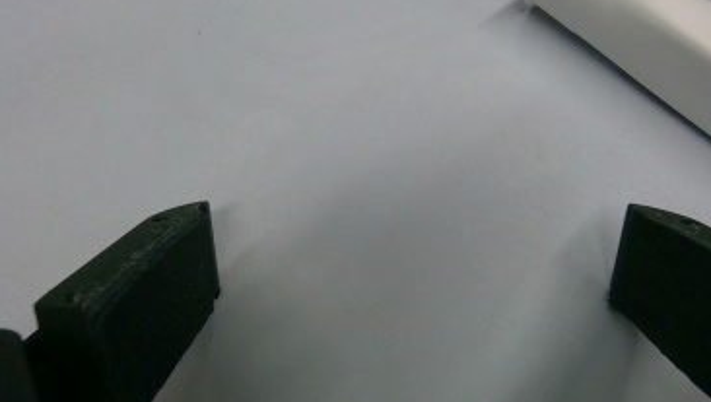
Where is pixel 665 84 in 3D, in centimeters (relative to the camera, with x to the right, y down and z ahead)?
(8.5, -3.2, 10.9)

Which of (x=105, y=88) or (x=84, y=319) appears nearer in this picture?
(x=84, y=319)

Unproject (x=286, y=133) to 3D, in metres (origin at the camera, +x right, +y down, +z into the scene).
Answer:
(-0.019, -0.019, 0.120)

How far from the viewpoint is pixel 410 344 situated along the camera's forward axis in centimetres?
9.5

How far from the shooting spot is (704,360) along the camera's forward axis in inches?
2.61

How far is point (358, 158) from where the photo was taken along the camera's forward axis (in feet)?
0.378

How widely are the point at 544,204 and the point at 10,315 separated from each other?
0.131 metres

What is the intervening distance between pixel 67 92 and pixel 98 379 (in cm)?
10.7

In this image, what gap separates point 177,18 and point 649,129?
15.0 cm

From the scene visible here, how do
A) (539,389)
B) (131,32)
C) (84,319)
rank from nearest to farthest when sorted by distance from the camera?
(84,319)
(539,389)
(131,32)

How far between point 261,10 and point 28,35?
2.98 inches

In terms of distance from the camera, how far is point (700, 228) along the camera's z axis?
70mm

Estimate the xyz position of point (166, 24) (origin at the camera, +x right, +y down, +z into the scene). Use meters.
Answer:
(-0.062, -0.058, 0.140)

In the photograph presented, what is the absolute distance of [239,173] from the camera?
0.115 metres

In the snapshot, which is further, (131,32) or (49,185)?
(131,32)

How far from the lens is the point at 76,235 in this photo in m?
0.111

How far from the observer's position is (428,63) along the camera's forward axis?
12.8 cm

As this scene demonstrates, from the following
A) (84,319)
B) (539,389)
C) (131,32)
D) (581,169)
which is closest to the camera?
(84,319)

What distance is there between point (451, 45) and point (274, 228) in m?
0.079

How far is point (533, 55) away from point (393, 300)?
0.087 meters

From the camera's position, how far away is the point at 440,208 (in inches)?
4.25

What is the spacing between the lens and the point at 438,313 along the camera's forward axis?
0.098 metres

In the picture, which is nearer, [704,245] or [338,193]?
[704,245]
